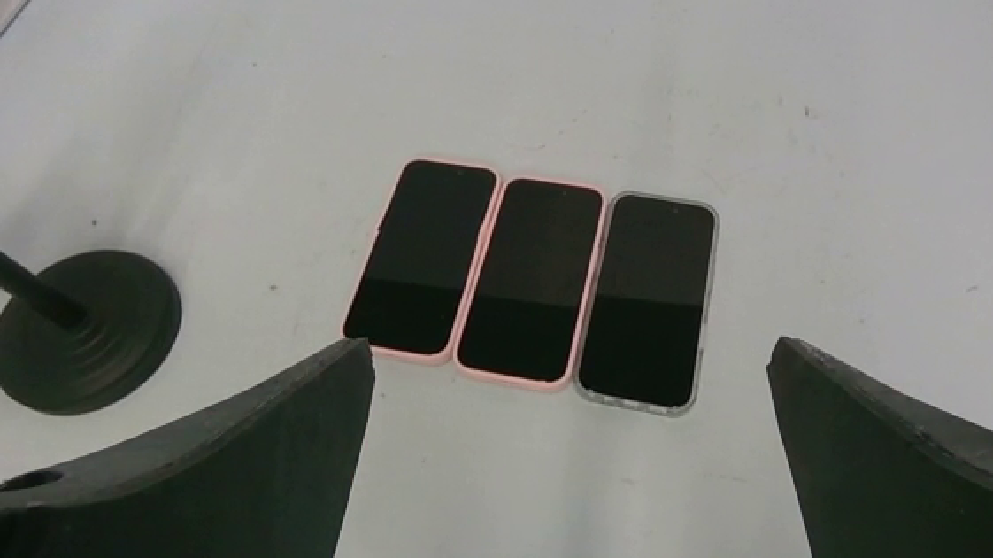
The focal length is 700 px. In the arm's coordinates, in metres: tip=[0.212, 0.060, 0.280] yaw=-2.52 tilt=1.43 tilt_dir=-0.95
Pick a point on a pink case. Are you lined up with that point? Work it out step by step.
Pink case: pixel (588, 287)
Spot straight below the gripper: (588, 556)
Offset right in the picture ≈ 0.002 m
Offset up in the picture ≈ 0.162 m
Picture right, in the arm's axes = (cos(yaw), sin(yaw)) = (cos(-2.52), sin(-2.52)) = (-0.813, -0.582)
Picture up, in the arm's axes = (-sin(yaw), cos(yaw)) = (0.582, -0.813)
Move = offset right × picture right + offset up × picture up = 0.002 × (-0.813, -0.582) + 0.162 × (0.582, -0.813) = (0.093, -0.133) m
Target = tip + move = (0.212, 0.060) + (0.093, -0.133) = (0.305, -0.073) m
Length of the move = √(0.093² + (-0.133)²) = 0.162 m
Lined up (within 0.02 m)? 0.162 ≥ 0.02, so no
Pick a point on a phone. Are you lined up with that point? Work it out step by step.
Phone: pixel (533, 282)
Spot straight below the gripper: (588, 556)
Offset right in the picture ≈ -0.033 m
Offset up in the picture ≈ 0.167 m
Picture right, in the arm's axes = (cos(yaw), sin(yaw)) = (cos(-2.52), sin(-2.52)) = (-0.813, -0.582)
Picture up, in the arm's axes = (-sin(yaw), cos(yaw)) = (0.582, -0.813)
Move = offset right × picture right + offset up × picture up = -0.033 × (-0.813, -0.582) + 0.167 × (0.582, -0.813) = (0.124, -0.117) m
Target = tip + move = (0.212, 0.060) + (0.124, -0.117) = (0.336, -0.057) m
Length of the move = √(0.124² + (-0.117)²) = 0.170 m
Lined up (within 0.02 m)? 0.170 ≥ 0.02, so no
